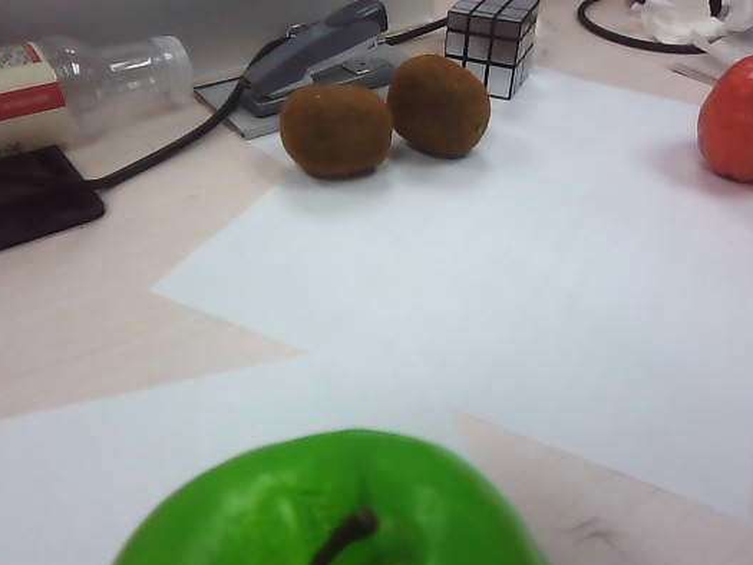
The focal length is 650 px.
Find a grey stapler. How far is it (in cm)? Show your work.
Position in the image: (337, 49)
Endpoints: (241, 101), (377, 39)
Size in pixels = √((377 - 241)² + (101 - 39)²) = 149 px
Real size ≈ 11.6 cm
Depth = focal length · real size / size in pixels = 650 · 11.6 / 149 = 50.6 cm
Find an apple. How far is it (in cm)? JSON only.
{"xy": [353, 558], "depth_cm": 9.5}
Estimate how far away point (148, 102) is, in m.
0.479
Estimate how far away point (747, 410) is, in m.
0.291
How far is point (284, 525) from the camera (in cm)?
9.8
